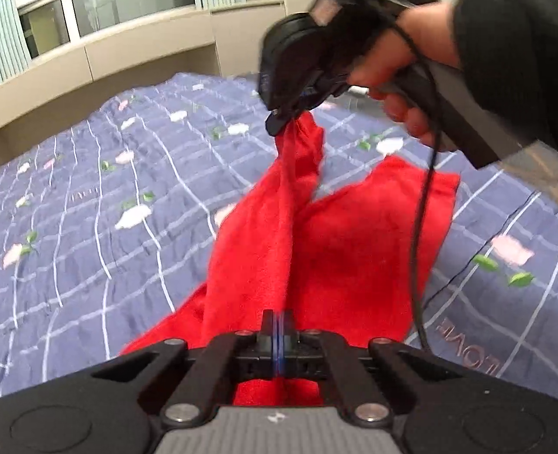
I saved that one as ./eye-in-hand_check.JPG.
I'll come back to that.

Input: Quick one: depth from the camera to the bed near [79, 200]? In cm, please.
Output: 46.1cm
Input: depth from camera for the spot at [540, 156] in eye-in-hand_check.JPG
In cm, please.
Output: 43.2cm
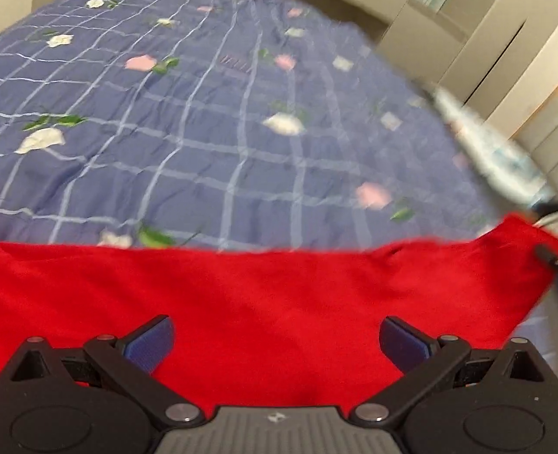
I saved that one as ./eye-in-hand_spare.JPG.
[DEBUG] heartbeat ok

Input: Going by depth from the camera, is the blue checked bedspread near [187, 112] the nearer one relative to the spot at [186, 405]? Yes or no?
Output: no
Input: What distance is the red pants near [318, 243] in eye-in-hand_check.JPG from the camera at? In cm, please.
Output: 27.3cm
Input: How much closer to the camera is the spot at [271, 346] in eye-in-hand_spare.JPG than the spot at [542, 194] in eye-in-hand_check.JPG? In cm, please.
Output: 10.5cm
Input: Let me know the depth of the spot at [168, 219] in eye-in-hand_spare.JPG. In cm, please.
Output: 23.4cm
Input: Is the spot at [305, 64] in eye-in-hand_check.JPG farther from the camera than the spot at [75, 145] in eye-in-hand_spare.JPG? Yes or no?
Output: no
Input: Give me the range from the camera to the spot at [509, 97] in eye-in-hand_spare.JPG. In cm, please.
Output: 162.5cm
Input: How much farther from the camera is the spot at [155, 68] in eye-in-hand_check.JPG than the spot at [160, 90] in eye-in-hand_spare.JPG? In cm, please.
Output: 115.1cm
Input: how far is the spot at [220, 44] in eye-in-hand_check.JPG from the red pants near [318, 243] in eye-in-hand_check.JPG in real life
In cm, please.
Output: 163.2cm
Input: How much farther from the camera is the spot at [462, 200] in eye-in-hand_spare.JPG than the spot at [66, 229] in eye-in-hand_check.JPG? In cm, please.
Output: 6.8cm
